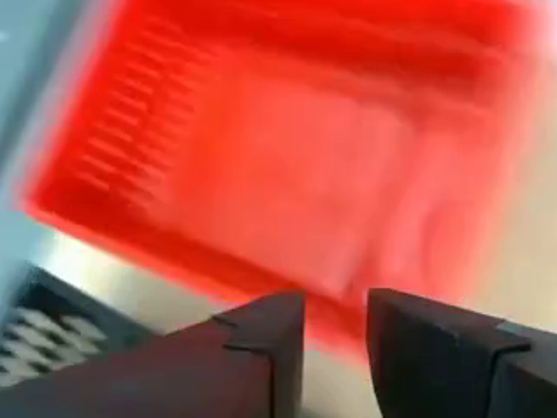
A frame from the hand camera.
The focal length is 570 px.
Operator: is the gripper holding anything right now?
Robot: No, the jaws are open with nothing gripped between them.
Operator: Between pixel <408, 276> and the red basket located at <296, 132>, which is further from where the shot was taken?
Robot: the red basket located at <296, 132>
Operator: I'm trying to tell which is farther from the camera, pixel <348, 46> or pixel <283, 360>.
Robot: pixel <348, 46>
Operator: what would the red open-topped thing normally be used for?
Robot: holding or carrying small items
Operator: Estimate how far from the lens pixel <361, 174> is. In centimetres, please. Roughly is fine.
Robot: 42 cm
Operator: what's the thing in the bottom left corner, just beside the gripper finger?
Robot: It's a dark-framed object with a pale grid or lattice pattern, too blurry to identify for sure.
